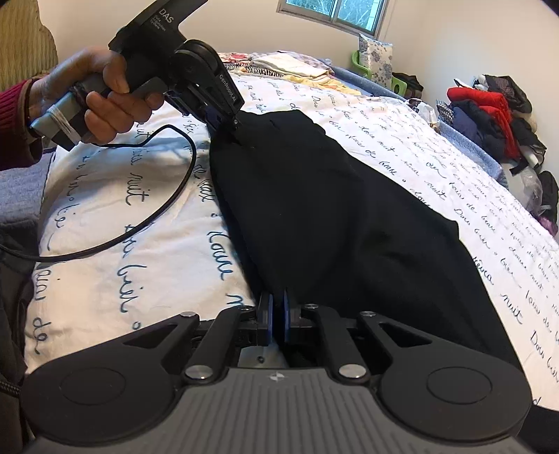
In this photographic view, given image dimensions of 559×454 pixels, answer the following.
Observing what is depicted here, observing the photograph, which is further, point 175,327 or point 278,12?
point 278,12

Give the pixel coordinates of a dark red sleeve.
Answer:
(13, 101)

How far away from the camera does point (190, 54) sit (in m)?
0.167

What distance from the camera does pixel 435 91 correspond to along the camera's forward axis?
2154mm

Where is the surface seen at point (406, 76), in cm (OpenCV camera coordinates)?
(141.4, -174.5, 224.4)

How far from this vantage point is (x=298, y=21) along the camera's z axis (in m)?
1.778

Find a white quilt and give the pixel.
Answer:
(122, 227)

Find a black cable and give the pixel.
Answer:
(150, 219)

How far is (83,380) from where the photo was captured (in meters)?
0.043

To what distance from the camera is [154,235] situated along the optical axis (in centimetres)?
17.7

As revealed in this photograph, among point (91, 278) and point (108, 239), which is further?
point (108, 239)

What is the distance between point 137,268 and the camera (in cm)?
15.5

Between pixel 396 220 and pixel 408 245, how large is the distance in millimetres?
31

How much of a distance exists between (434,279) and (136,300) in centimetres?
21.3

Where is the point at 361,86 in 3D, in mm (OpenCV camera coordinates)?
(466, -823, 1233)

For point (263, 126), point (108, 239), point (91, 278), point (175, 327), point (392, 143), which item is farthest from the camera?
point (392, 143)

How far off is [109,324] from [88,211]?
0.110 m

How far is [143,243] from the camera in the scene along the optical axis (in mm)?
171

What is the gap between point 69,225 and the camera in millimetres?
163

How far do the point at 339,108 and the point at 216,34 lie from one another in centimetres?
188.3
